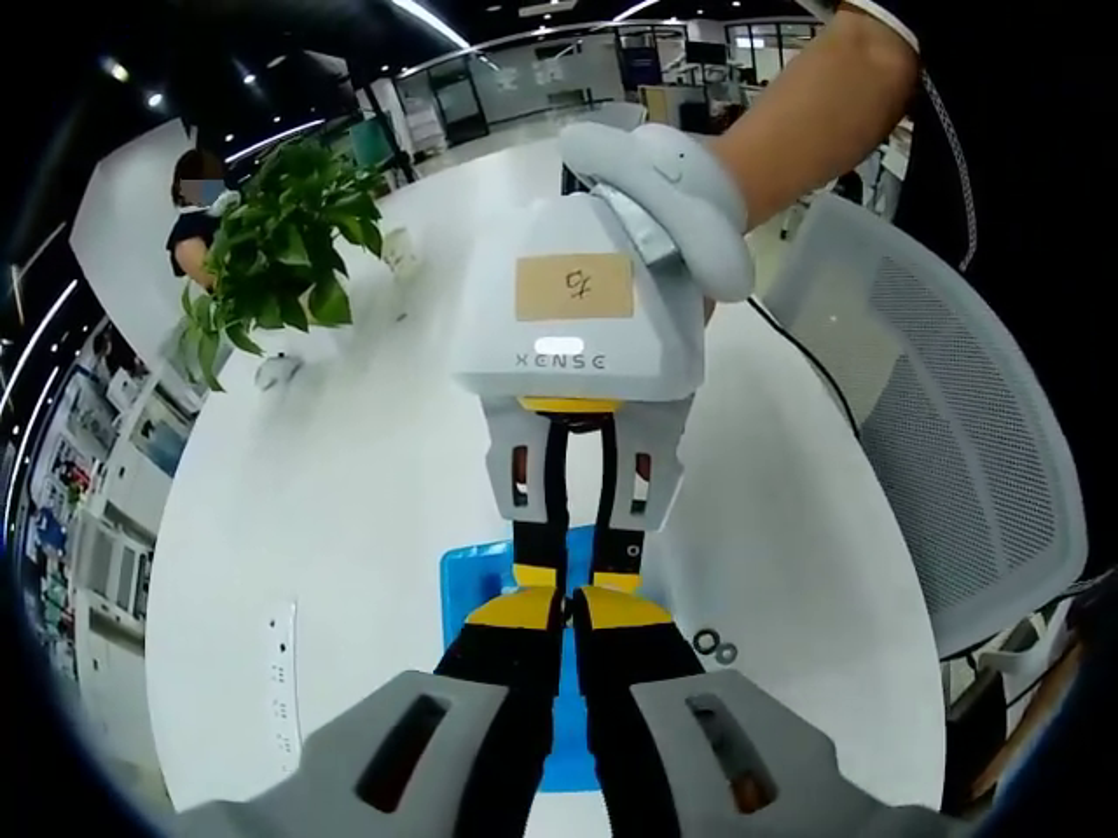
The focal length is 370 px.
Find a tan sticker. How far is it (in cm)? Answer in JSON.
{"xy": [580, 287], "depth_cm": 7.6}
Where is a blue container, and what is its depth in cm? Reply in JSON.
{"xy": [476, 575], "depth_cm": 24.9}
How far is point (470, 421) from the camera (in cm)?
36.6
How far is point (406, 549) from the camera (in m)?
0.295
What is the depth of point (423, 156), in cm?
421.9
